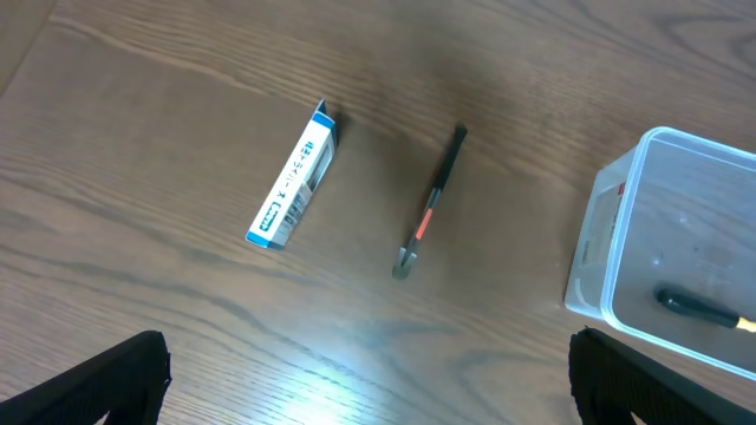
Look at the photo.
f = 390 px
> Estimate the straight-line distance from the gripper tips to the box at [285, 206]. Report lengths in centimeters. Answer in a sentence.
The Euclidean distance from the gripper fingertips to the box at [285, 206] is 26.5 cm.
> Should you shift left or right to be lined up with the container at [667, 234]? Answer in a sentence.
With the gripper as reference, the container at [667, 234] sits to the right.
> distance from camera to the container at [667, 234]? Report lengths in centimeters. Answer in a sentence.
In this image, the depth of the container at [667, 234] is roughly 41.5 cm.
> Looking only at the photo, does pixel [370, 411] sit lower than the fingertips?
Yes.
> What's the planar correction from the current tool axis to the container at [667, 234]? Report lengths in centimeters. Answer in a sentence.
The sideways and vertical offset from the gripper's axis to the container at [667, 234] is 31.4 cm to the right and 13.1 cm down.
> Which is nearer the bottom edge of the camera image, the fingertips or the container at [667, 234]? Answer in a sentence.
The fingertips are closer to the bottom edge than the container at [667, 234].
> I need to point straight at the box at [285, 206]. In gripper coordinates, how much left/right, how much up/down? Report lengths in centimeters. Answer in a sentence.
In the end effector's frame, pointing the fingers straight at the box at [285, 206] calls for a shift of 8.5 cm to the left and 7.3 cm down.
